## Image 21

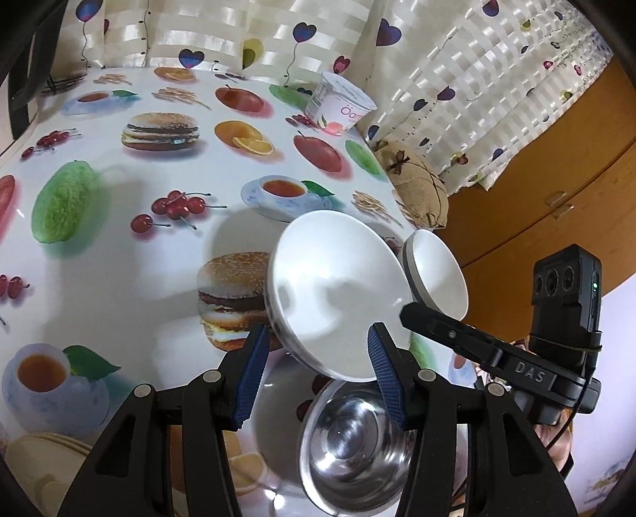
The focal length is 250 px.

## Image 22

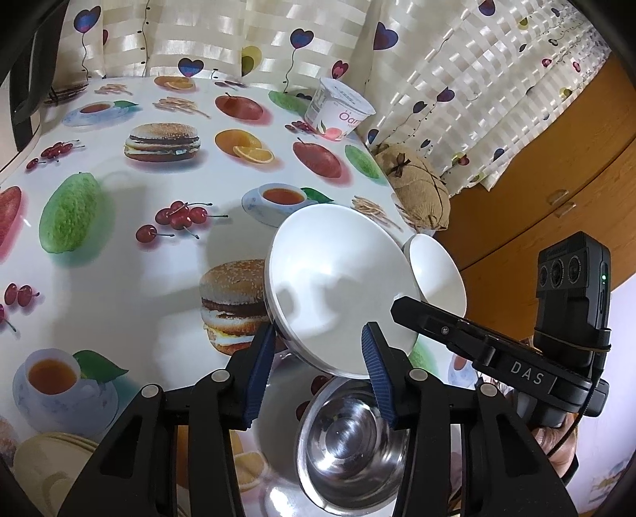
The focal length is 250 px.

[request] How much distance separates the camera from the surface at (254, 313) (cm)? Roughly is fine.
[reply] about 19 centimetres
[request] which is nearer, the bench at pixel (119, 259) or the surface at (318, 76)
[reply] the bench at pixel (119, 259)
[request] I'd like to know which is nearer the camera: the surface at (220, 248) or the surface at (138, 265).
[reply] the surface at (138, 265)
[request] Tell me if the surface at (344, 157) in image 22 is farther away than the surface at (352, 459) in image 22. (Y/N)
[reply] Y
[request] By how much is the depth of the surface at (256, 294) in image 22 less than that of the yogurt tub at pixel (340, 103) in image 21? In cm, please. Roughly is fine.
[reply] 13 centimetres
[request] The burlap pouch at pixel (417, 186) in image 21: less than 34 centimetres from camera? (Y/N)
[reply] N
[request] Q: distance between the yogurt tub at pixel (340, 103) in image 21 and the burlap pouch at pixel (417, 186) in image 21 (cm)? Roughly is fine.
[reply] about 36 centimetres
